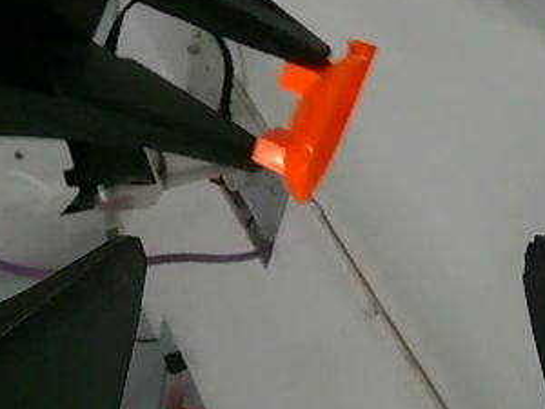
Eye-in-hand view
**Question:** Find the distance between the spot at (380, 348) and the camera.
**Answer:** roughly 52.0 centimetres

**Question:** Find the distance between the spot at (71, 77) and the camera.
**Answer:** roughly 20.8 centimetres

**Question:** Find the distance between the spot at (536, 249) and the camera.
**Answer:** roughly 13.8 centimetres

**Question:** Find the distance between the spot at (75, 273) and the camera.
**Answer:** roughly 12.3 centimetres

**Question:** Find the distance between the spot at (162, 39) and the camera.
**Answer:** roughly 76.2 centimetres

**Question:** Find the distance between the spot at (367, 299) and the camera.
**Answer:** roughly 51.9 centimetres

